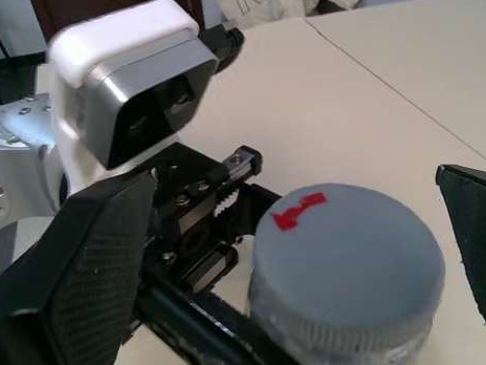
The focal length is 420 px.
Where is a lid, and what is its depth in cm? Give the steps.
Position in the image: (347, 264)
Opposite edges: (254, 259), (443, 279)
Size in pixels = √((443 - 254)² + (279 - 259)²) = 190 px
Actual size ≈ 4.7 cm
Depth = focal length · actual size / size in pixels = 420 · 4.7 / 190 = 10.4 cm
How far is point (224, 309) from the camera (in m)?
0.119
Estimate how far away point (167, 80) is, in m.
0.119
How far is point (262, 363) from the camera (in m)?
0.104
